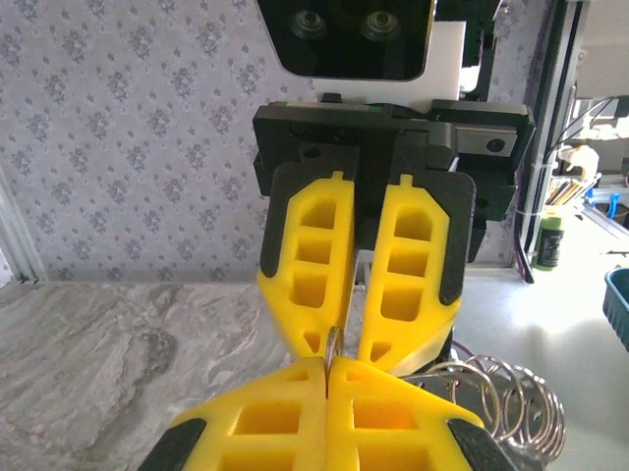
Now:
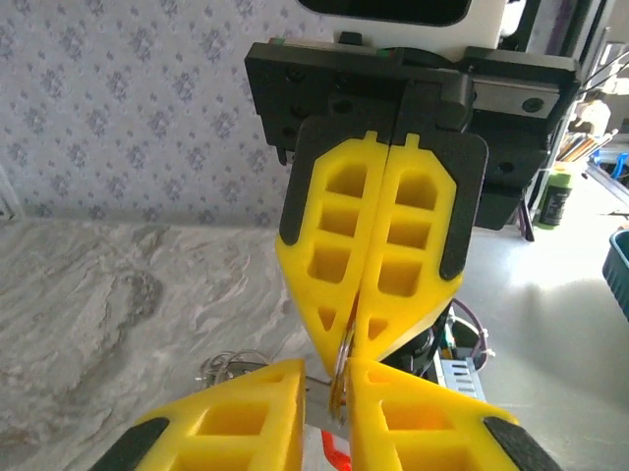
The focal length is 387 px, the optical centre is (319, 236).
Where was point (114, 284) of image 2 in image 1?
[131, 341]
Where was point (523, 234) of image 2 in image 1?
[522, 276]
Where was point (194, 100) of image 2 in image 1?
[205, 168]
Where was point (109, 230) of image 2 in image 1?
[126, 290]
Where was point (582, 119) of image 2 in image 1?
[572, 163]
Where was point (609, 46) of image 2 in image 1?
[579, 102]
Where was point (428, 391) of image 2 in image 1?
on the gripper
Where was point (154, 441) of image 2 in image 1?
on the gripper
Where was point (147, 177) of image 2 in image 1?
[162, 238]
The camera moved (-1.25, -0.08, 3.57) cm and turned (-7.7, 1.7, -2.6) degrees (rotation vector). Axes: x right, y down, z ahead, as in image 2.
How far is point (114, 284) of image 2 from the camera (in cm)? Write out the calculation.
Same point in image 1: (131, 341)
Lens distortion: small
With the camera's turn undone = (131, 341) rotated by (7.7, -1.7, 2.6) degrees = (118, 279)
Parallax in y = 279 - 284 = -5 px, too small to triangulate
Estimated depth ≈ 57.0 cm
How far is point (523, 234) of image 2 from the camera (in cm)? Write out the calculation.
Same point in image 1: (522, 276)
Lens distortion: small
With the camera's turn undone = (522, 276) rotated by (7.7, -1.7, 2.6) degrees = (506, 232)
Parallax in x = 506 - 523 = -17 px
Pixels from centre = 506 - 319 = 187 px
Depth = (focal length × move right - pixels from centre × move ahead) / parallax = (387 × (-1.25) - 187 × 3.57) / (-17) = (-483.75 - 667.59) / (-17) = -1151.34 / (-17) = 67.7 cm
